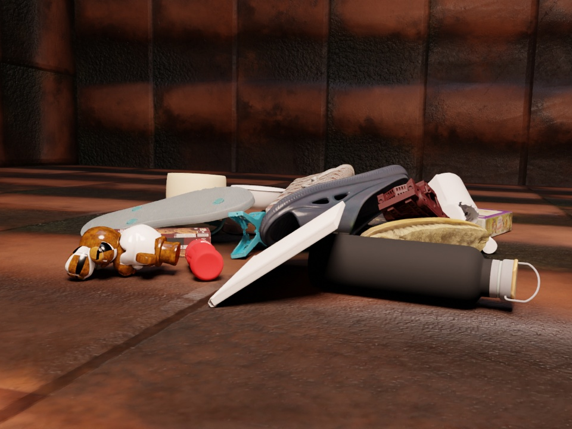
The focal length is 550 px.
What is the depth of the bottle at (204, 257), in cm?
66.4
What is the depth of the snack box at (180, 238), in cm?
75.3
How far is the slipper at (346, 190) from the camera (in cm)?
83.0
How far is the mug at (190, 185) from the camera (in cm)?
94.4
